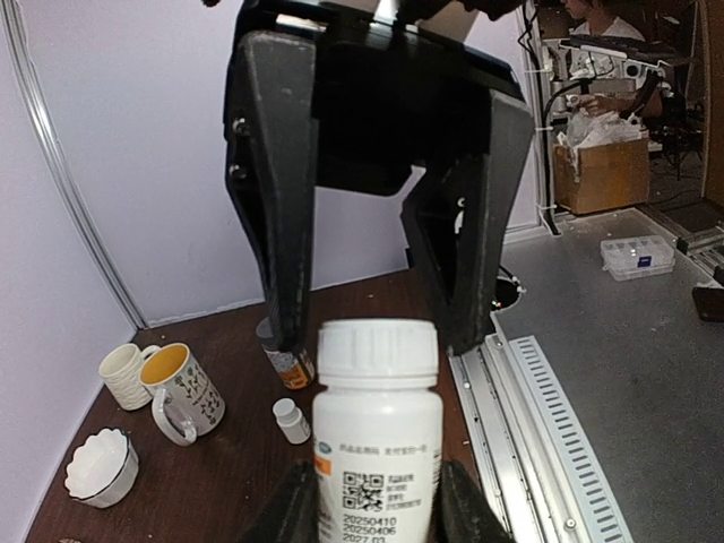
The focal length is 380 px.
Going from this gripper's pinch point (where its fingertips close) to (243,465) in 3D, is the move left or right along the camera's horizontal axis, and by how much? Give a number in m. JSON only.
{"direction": "left", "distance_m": 0.169}

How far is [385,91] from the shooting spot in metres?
0.106

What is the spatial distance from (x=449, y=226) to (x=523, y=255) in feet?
2.013

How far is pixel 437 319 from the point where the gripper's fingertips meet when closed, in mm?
52

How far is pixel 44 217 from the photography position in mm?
612

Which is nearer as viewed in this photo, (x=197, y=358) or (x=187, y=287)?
(x=197, y=358)

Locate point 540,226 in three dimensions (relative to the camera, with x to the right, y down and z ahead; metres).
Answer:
(0.360, -0.121, 0.760)

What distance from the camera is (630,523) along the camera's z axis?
0.258 m

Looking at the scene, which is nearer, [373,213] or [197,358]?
[197,358]

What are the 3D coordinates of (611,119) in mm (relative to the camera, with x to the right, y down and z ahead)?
(519, -355, 664)

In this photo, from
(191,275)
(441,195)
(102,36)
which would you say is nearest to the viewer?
(441,195)

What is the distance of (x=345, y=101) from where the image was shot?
109 millimetres

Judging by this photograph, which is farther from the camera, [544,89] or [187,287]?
[187,287]

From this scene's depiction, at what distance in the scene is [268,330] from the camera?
0.496 m

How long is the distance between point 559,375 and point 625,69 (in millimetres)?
616

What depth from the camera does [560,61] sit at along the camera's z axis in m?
0.573

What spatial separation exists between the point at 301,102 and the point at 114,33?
2.681 ft

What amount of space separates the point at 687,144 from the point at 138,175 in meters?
4.077

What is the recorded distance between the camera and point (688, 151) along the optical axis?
2.667 meters

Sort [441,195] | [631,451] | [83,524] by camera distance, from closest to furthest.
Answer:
[441,195] < [631,451] < [83,524]

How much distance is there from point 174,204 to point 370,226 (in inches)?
16.83

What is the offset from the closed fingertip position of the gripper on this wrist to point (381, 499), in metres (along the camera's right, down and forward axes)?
(0.001, -0.007, -0.020)

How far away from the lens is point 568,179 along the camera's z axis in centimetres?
74.3

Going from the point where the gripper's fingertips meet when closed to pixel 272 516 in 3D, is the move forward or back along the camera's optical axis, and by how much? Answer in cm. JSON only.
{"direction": "back", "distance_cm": 2.7}

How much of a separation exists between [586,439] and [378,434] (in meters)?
0.392

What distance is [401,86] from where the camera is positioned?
0.105 metres

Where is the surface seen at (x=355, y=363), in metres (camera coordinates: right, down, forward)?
(-0.004, 0.017, 0.081)
